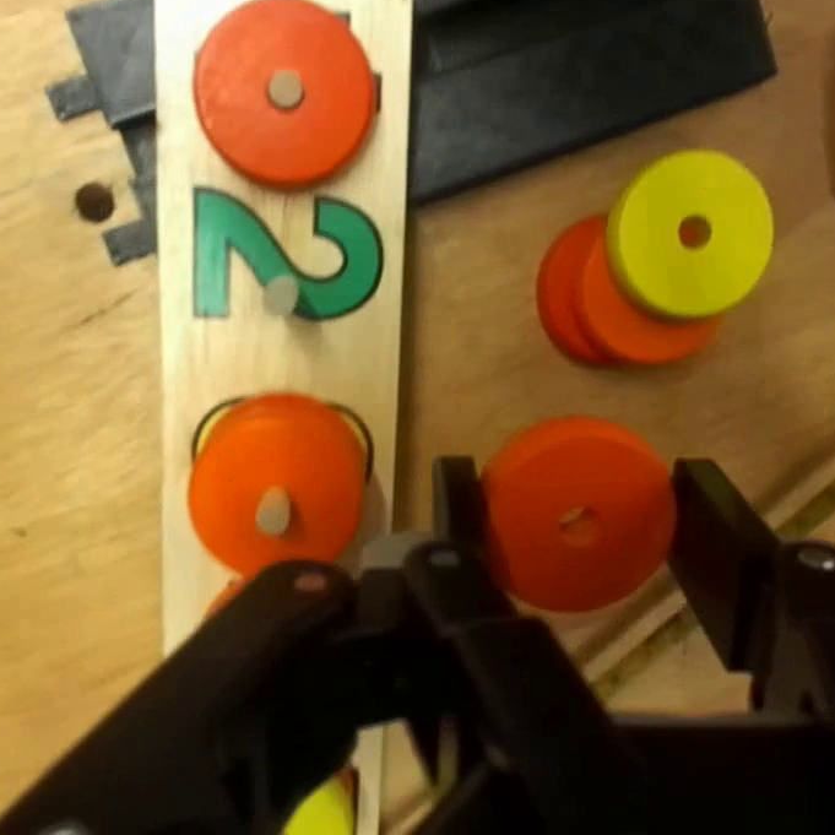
In the camera's frame, moving the wooden block at (245,348) to where the orange disc at (283,76) is takes 1.2 cm to the right, 5.3 cm up and 2.2 cm back.
Which way the yellow disc at (692,211) moves to reach the orange disc at (283,76), left or right in the image: left.
In this shot, the vertical image direction of the wooden block at (245,348) with respect to the yellow disc at (692,211) is down.
